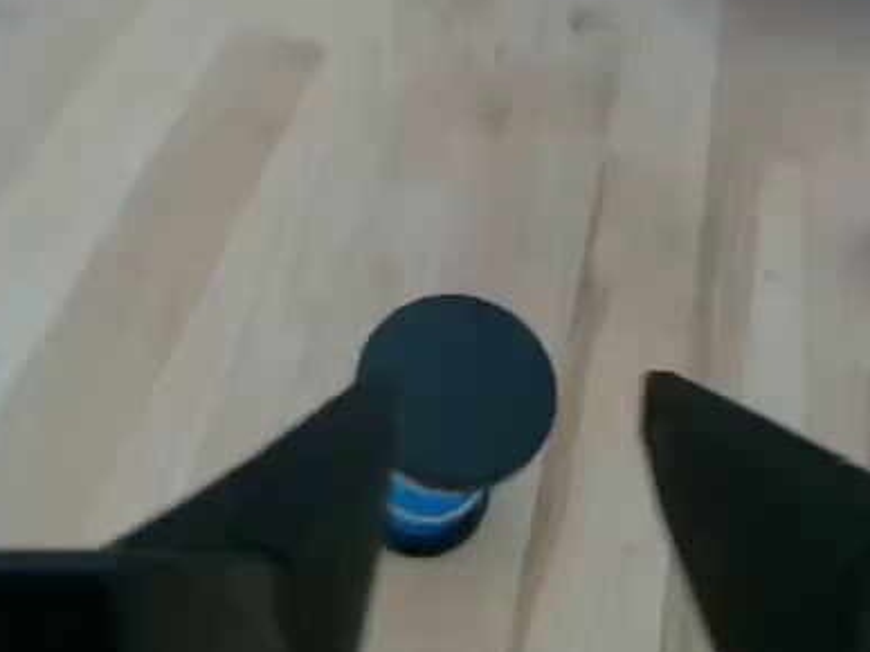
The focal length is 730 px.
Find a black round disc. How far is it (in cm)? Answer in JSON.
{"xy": [452, 351], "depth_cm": 16.4}
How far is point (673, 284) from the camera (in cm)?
29.8
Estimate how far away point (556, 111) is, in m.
0.341
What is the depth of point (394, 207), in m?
0.304
